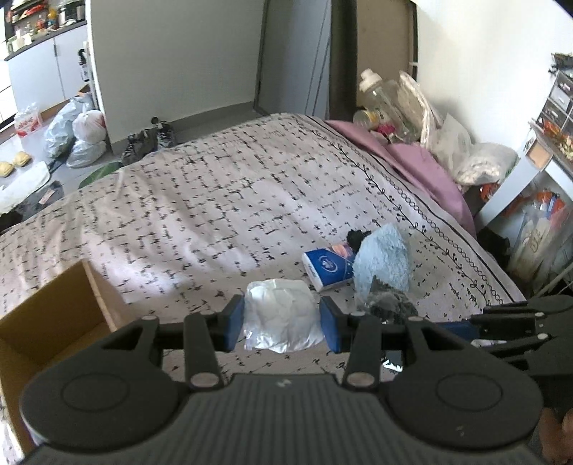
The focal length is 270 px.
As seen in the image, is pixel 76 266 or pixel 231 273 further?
pixel 231 273

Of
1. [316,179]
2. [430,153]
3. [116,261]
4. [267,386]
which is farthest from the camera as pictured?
[430,153]

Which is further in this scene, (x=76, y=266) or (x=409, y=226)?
(x=409, y=226)

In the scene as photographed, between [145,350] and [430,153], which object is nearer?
[145,350]

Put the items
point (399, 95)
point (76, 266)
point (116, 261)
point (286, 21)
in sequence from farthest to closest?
point (286, 21) > point (399, 95) > point (116, 261) > point (76, 266)

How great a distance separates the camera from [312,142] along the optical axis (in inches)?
20.03

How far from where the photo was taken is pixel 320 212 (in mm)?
404

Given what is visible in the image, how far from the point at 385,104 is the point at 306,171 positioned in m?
0.393

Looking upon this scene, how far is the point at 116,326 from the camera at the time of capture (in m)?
0.170

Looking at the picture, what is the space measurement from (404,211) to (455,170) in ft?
0.898

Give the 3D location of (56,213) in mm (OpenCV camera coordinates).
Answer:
(-396, -45, 340)

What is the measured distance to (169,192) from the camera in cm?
40.5

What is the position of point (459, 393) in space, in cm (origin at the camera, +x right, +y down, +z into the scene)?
(4.2, 3.7, 4.5)

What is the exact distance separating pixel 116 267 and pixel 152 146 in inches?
42.31

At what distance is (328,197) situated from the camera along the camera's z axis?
0.423m

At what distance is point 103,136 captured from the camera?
1.092 metres

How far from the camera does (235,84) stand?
1387mm

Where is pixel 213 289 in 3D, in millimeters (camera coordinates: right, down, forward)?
(-81, 58, 302)

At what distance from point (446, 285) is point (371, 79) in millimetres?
547

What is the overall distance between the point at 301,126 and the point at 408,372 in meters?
0.570

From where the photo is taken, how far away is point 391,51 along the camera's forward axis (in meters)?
0.646

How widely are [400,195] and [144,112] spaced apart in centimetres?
132.2

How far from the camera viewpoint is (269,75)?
135.9 centimetres
